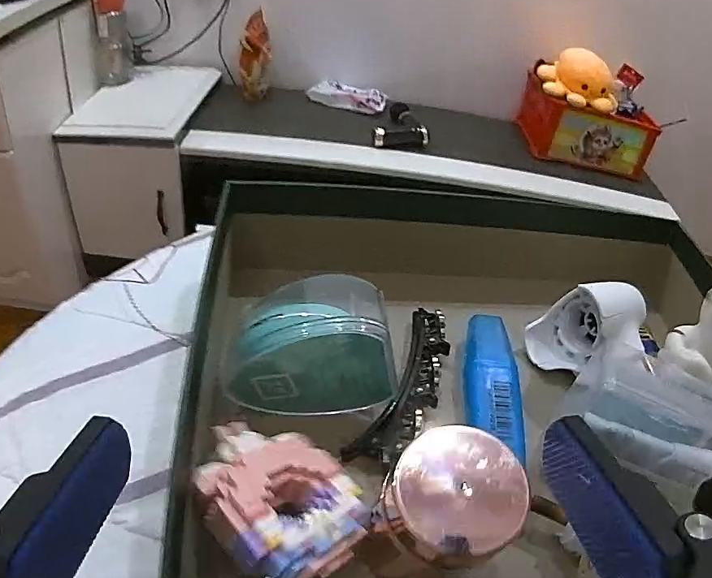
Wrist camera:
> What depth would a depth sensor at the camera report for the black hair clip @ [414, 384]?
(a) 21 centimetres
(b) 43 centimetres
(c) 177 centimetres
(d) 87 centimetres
a
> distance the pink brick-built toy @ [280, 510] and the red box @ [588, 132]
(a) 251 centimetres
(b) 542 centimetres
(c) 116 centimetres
c
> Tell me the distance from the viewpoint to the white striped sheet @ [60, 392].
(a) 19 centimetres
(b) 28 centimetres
a
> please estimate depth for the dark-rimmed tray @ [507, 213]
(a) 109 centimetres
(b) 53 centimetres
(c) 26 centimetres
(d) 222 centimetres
c
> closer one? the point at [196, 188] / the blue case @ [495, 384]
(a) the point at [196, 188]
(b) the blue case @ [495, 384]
b
